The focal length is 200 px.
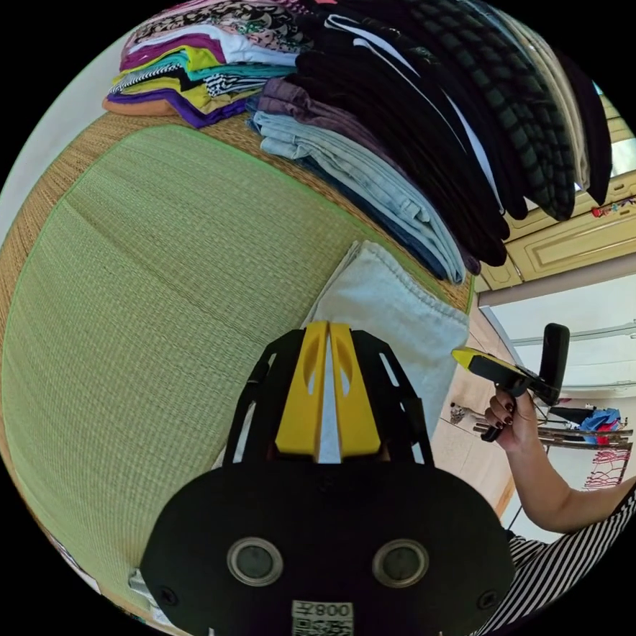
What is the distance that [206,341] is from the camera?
192 millimetres

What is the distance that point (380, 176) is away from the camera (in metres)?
0.22

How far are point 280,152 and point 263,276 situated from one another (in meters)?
0.19

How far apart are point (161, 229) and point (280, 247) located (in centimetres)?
15.2

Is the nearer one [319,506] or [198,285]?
[319,506]

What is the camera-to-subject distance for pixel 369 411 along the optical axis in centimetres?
7.0

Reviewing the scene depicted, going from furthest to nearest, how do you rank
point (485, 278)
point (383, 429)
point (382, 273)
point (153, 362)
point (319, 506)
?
point (485, 278), point (382, 273), point (153, 362), point (383, 429), point (319, 506)

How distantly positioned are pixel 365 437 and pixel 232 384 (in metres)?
0.17

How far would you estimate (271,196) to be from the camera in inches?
9.41

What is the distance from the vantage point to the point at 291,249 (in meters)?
0.23

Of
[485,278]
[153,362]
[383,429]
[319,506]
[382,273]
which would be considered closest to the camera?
[319,506]

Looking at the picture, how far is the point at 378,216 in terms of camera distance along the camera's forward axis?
0.27 m

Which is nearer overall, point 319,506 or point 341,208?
point 319,506

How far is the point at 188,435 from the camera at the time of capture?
16.8cm

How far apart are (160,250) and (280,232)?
0.479ft

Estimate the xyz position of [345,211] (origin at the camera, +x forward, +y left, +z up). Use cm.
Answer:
(27.2, -3.8, 15.6)

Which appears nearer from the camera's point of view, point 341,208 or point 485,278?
point 341,208

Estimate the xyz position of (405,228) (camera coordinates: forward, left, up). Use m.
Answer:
(0.266, -0.127, 0.134)

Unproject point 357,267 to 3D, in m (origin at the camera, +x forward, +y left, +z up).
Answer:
(0.233, -0.047, 0.061)

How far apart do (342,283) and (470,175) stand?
0.23m

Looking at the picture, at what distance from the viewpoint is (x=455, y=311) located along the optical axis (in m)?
0.27

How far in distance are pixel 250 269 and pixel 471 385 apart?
157.8 cm

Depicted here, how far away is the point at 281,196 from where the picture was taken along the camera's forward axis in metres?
0.24
